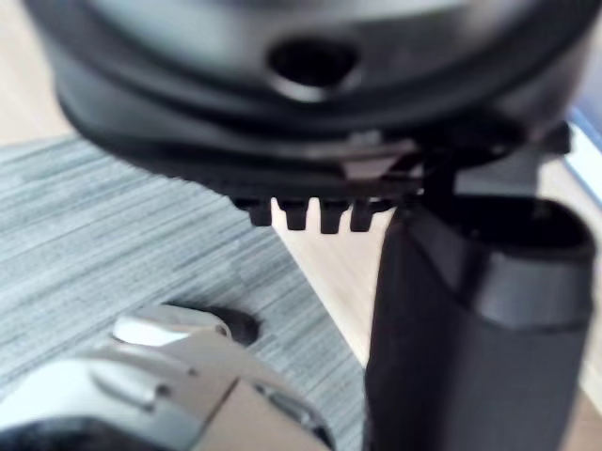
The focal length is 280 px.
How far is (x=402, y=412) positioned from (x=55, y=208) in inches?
26.85

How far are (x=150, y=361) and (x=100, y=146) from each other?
7.9 cm

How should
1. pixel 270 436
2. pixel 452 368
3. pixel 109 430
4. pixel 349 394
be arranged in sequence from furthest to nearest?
1. pixel 349 394
2. pixel 270 436
3. pixel 109 430
4. pixel 452 368

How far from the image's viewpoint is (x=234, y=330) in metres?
0.531

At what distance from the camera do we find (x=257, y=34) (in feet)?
0.131

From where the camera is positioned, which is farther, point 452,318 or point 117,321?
point 117,321

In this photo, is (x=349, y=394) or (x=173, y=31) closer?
(x=173, y=31)

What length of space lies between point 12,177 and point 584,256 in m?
0.768

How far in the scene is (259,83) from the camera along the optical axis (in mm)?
44

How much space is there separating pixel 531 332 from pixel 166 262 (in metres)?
0.588

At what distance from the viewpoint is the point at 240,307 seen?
548 mm

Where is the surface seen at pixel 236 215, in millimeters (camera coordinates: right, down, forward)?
(-165, -60, 595)

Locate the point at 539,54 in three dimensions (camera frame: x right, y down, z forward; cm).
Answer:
(3.2, -2.7, 3.9)

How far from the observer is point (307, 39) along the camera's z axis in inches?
1.58

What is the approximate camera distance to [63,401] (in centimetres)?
8.2

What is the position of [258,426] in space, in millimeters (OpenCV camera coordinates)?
(-20, 64, 100)

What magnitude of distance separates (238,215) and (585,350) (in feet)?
1.961

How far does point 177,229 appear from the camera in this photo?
557 millimetres

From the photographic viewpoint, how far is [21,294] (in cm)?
46.4

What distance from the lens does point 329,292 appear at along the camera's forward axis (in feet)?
1.867

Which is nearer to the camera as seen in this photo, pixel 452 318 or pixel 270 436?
pixel 452 318

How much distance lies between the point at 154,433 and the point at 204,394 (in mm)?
20

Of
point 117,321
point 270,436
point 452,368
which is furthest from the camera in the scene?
point 117,321
